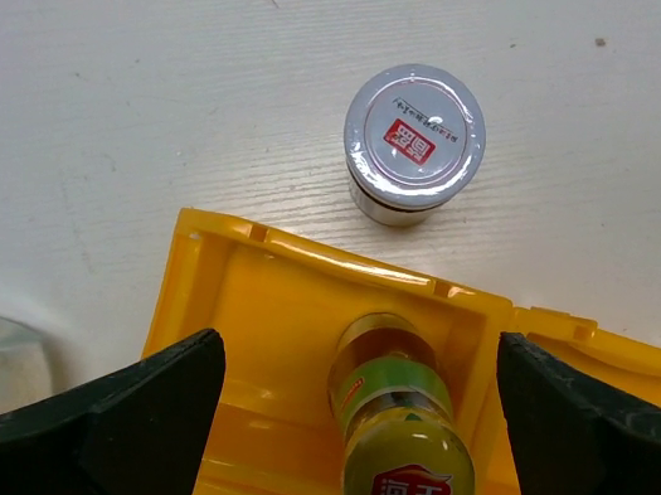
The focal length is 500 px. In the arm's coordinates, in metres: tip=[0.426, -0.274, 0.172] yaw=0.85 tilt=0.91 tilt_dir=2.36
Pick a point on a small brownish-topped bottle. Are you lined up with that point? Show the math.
Small brownish-topped bottle: at (408, 471)
Spot straight below the gripper: (351, 319)
Offset right in the picture: about 0.012 m
Offset up in the picture: about -0.028 m
Picture right, in the arm's axes = (cos(yaw), sin(yaw)) = (cos(0.85), sin(0.85)) = (0.660, 0.751)
Picture up, in the arm's axes = (-sin(yaw), cos(yaw)) = (-0.751, 0.660)
Move = offset right * picture right + offset up * picture up = 0.012 * (0.660, 0.751) + (-0.028) * (-0.751, 0.660) = (0.029, -0.009) m
Target = tip + move = (0.426, -0.274) + (0.029, -0.009) = (0.455, -0.283) m
Distance to move = sqrt(0.029^2 + (-0.009)^2) = 0.030 m
Lined up (within 0.02 m)? 0.030 >= 0.02, so no
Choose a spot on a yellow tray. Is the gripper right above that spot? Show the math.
Yellow tray: at (280, 294)
Spot straight below the gripper: (351, 319)
Offset right in the picture: about -0.043 m
Offset up in the picture: about 0.016 m
Picture right, in the arm's axes = (cos(yaw), sin(yaw)) = (cos(0.85), sin(0.85)) = (0.660, 0.751)
Picture up, in the arm's axes = (-sin(yaw), cos(yaw)) = (-0.751, 0.660)
Move = offset right * picture right + offset up * picture up = -0.043 * (0.660, 0.751) + 0.016 * (-0.751, 0.660) = (-0.040, -0.022) m
Target = tip + move = (0.426, -0.274) + (-0.040, -0.022) = (0.386, -0.296) m
Distance to move = sqrt((-0.040)^2 + (-0.022)^2) = 0.046 m
Lined up (within 0.02 m)? 0.046 >= 0.02, so no
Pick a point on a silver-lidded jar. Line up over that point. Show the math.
Silver-lidded jar: at (414, 131)
Spot straight below the gripper: (351, 319)
Offset right in the picture: about 0.026 m
Offset up in the picture: about 0.084 m
Picture right, in the arm's axes = (cos(yaw), sin(yaw)) = (cos(0.85), sin(0.85)) = (0.660, 0.751)
Picture up, in the arm's axes = (-sin(yaw), cos(yaw)) = (-0.751, 0.660)
Move = offset right * picture right + offset up * picture up = 0.026 * (0.660, 0.751) + 0.084 * (-0.751, 0.660) = (-0.046, 0.075) m
Target = tip + move = (0.426, -0.274) + (-0.046, 0.075) = (0.380, -0.199) m
Distance to move = sqrt((-0.046)^2 + 0.075^2) = 0.088 m
Lined up before the move (within 0.02 m)? 0.088 >= 0.02, so no
